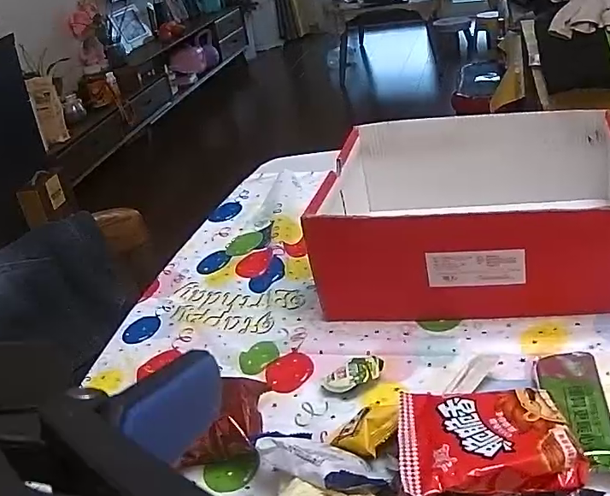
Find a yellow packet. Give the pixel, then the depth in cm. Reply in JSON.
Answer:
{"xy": [365, 426], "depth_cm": 42.4}

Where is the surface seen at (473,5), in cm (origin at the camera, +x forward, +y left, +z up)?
(449.5, -124.5, 185.3)

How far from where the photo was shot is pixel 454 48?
4.084m

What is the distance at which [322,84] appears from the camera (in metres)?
3.865

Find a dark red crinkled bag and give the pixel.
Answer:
(224, 426)

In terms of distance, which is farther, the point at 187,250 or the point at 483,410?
the point at 187,250

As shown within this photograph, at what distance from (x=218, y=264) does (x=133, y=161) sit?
2.763 m

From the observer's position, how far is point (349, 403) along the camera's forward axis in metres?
0.487

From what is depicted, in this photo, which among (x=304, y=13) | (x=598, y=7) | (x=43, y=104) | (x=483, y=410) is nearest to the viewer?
(x=483, y=410)

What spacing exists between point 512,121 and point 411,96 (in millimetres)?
2819

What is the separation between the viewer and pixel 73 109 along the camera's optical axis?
2.980 meters

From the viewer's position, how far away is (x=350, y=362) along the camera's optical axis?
50.7 centimetres

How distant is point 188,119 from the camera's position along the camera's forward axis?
376.9cm

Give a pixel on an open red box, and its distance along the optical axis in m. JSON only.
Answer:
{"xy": [476, 263], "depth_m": 0.504}

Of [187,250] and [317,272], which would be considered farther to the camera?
[187,250]

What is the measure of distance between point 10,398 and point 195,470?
31.4 centimetres

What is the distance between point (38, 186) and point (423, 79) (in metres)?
2.265

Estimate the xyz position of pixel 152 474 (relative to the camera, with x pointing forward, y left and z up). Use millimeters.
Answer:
(73, 19, -27)

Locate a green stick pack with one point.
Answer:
[583,409]

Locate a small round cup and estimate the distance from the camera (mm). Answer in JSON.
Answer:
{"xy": [352, 374], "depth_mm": 493}

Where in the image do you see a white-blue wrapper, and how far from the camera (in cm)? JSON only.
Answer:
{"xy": [313, 460], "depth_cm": 38.5}

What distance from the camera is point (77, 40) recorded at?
327.2 cm

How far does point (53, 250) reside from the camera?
0.798 m
